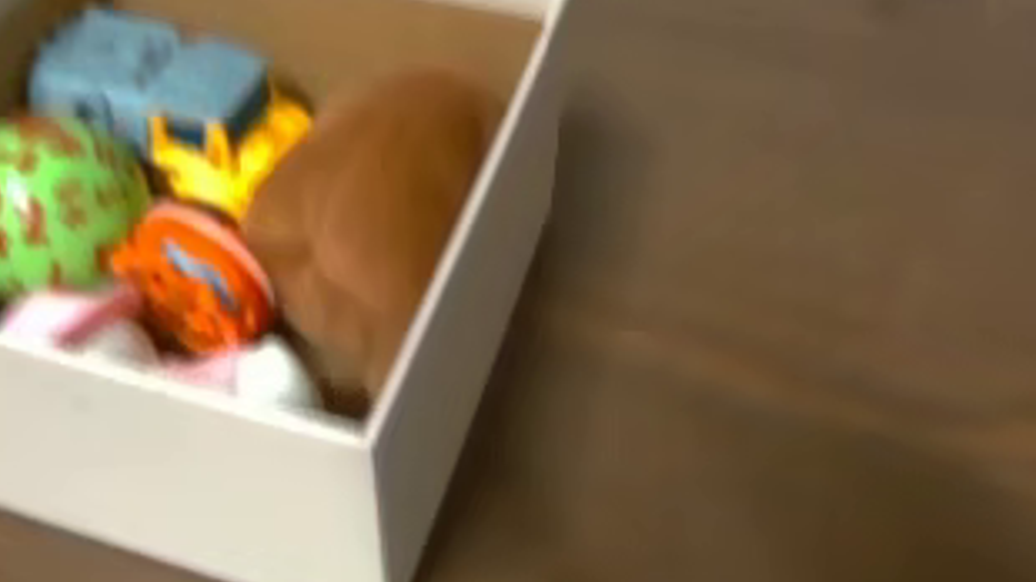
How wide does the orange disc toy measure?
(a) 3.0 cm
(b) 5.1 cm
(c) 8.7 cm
b
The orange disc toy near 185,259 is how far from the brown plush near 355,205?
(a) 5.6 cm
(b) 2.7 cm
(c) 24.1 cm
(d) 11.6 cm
a
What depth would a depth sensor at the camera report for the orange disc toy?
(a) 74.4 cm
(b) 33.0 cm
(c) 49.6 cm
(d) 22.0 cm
b
